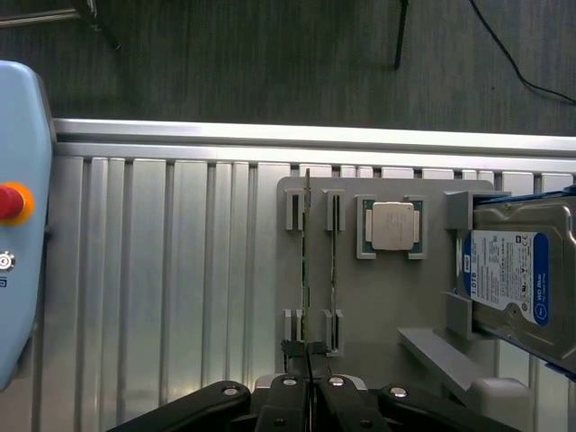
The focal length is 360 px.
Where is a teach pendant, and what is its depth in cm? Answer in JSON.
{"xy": [18, 226], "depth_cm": 30.2}
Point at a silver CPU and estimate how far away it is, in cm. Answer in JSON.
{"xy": [393, 226], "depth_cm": 32.0}
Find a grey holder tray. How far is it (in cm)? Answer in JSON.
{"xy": [360, 307], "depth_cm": 33.1}
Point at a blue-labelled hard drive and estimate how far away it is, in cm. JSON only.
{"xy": [513, 280], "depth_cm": 24.8}
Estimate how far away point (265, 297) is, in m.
0.34
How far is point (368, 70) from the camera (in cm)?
119.1
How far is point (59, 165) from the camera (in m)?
0.33
